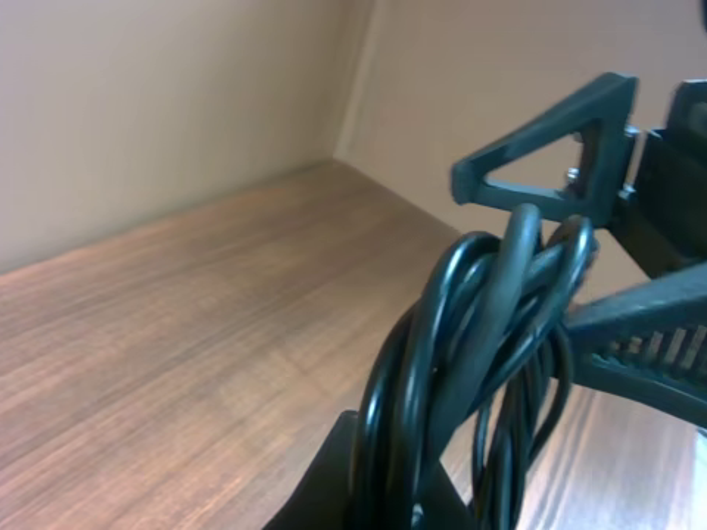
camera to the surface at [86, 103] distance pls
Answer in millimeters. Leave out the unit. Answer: 561
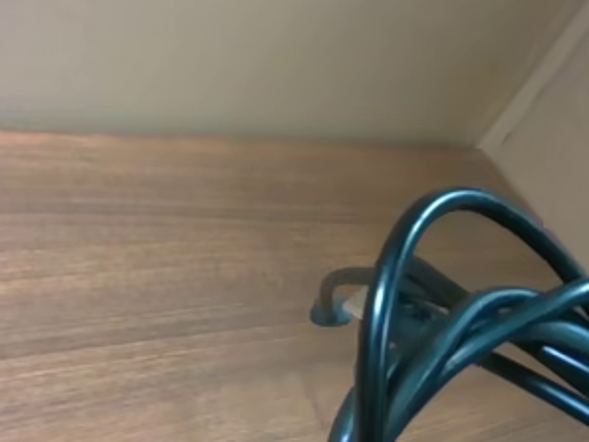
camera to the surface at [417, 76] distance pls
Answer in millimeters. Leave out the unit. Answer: 776
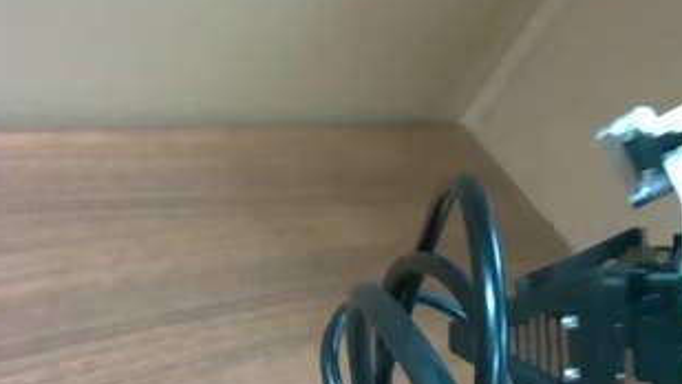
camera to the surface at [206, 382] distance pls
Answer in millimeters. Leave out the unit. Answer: 583
